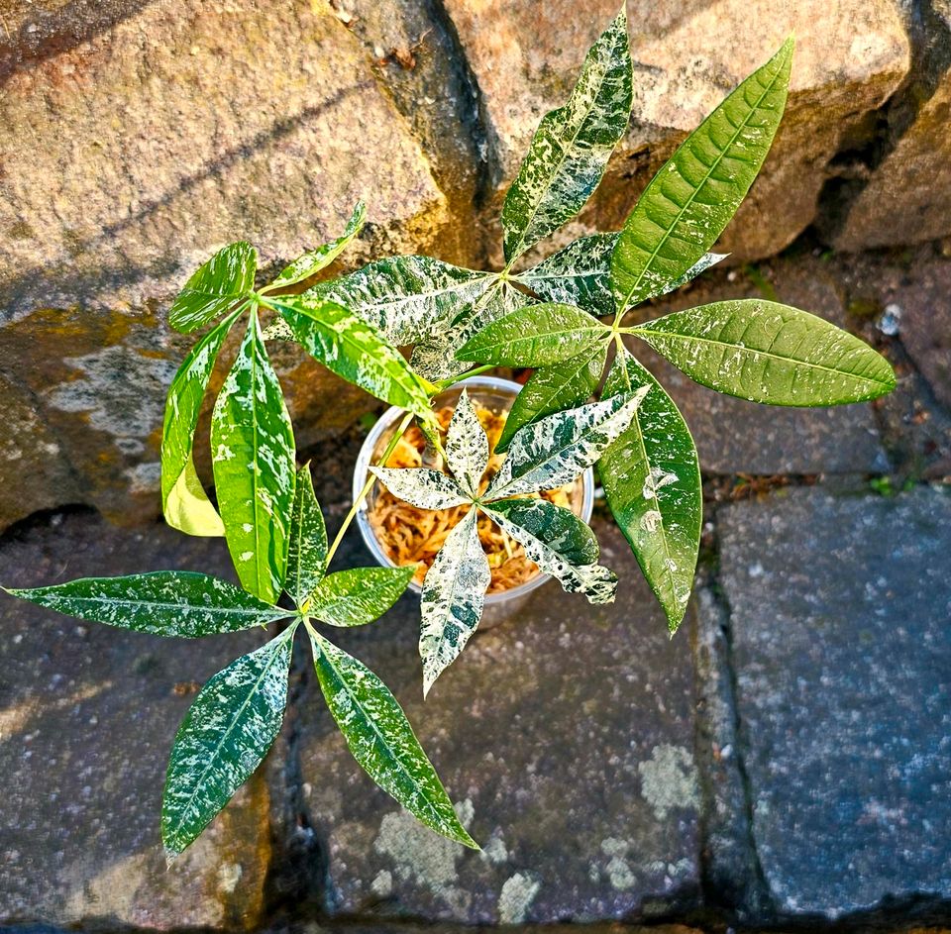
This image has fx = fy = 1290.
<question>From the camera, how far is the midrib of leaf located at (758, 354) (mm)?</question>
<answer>I'd say 389 millimeters.</answer>
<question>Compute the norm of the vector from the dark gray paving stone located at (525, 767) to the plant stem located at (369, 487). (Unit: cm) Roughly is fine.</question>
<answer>approx 18 centimeters</answer>
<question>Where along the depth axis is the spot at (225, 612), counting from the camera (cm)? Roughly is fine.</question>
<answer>42 centimeters.</answer>
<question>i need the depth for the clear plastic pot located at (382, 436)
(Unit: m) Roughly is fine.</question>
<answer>0.52 meters.</answer>
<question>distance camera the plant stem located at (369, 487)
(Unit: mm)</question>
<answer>The plant stem located at (369, 487) sits about 444 millimeters away.</answer>
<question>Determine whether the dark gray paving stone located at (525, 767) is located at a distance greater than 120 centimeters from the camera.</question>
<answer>no</answer>
